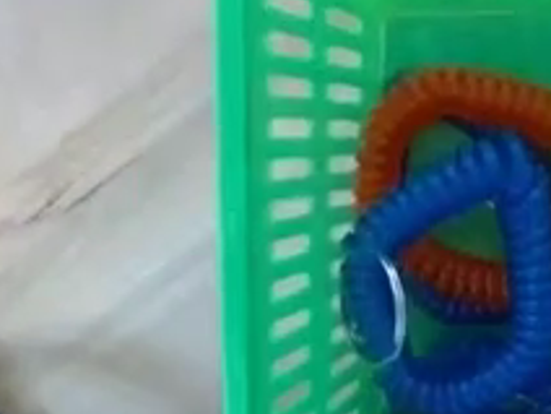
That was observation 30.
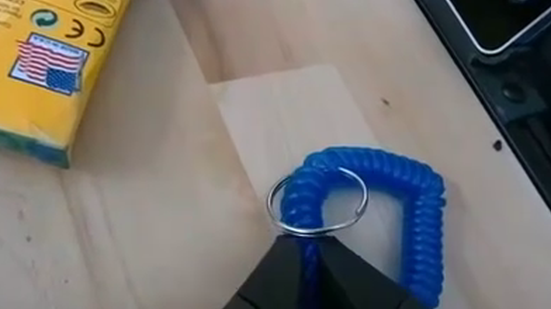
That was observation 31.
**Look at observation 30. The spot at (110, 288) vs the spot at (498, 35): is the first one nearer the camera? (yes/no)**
No.

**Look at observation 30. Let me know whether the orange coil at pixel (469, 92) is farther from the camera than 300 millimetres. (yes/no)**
No.

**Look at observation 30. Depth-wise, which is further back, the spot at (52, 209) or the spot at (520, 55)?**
spot at (52, 209)

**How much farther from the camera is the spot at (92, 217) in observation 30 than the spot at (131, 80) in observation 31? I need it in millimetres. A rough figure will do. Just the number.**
112

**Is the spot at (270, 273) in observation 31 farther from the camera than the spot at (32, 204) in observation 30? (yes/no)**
No.

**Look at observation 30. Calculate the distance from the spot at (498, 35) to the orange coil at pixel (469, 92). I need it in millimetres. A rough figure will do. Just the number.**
17

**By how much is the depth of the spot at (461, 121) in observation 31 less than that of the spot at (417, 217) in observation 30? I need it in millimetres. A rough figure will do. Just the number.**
21

